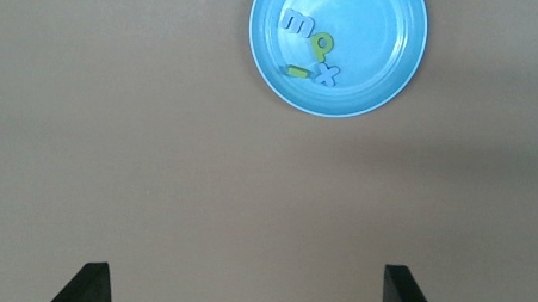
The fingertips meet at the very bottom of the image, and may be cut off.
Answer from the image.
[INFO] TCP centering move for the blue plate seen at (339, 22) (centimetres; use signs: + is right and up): [8.3, 13.8]
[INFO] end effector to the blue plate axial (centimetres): 38.7
